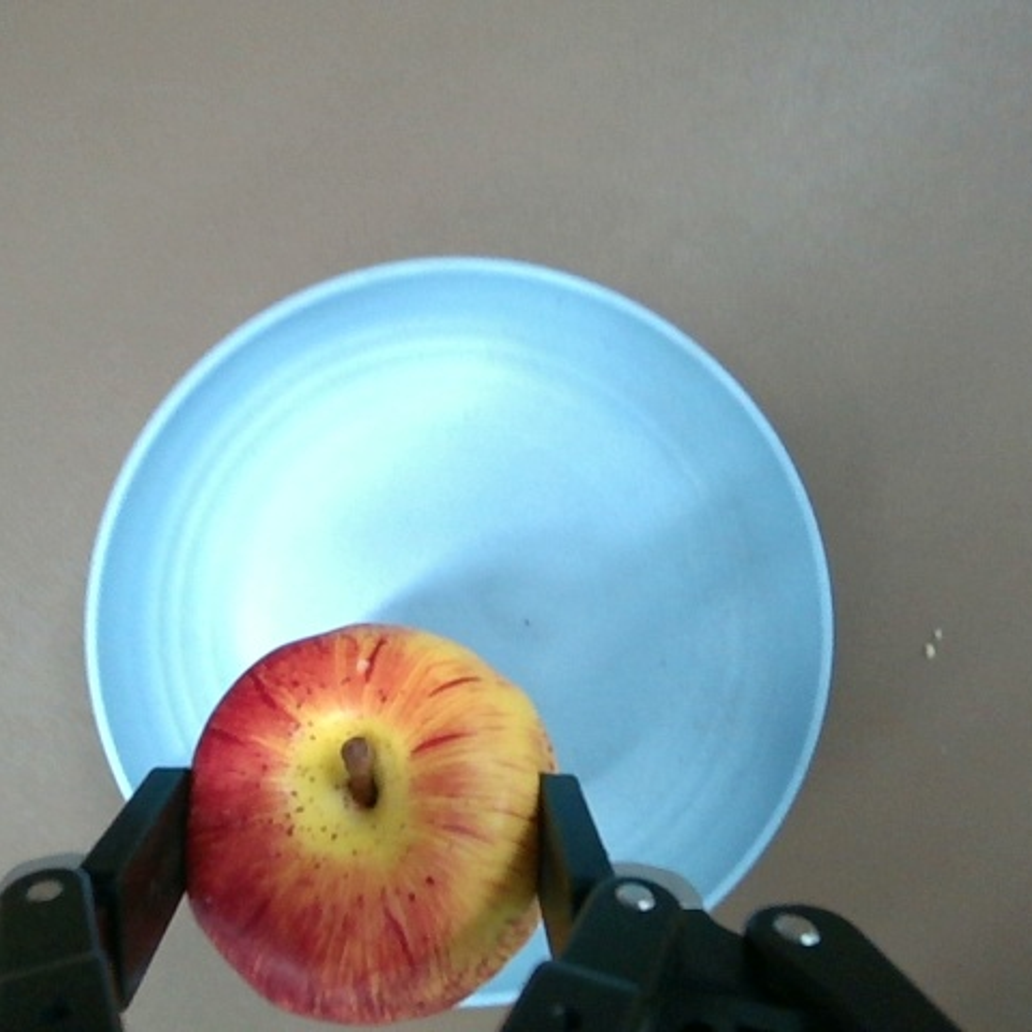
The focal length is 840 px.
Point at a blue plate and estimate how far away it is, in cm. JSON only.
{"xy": [482, 452], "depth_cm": 24.2}
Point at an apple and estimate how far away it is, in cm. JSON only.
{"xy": [368, 764], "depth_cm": 14.1}
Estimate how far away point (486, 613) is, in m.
0.243
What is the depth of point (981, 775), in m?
0.248
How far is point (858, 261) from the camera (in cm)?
24.8
